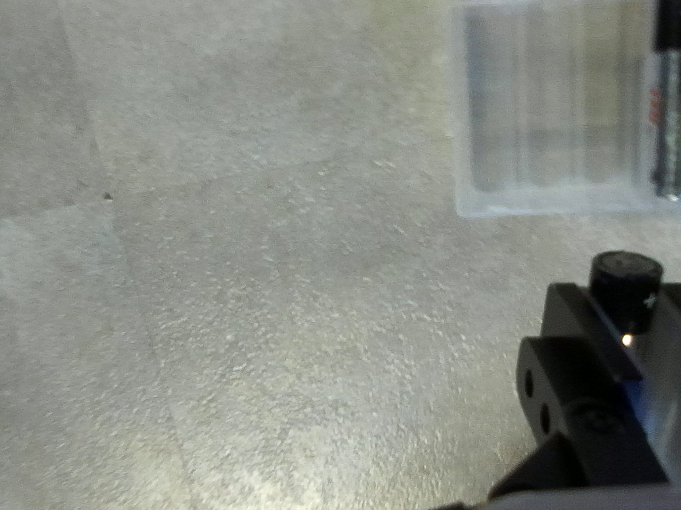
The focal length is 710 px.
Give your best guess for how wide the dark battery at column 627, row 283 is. 1.3 centimeters
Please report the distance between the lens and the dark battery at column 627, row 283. 14.6 centimeters
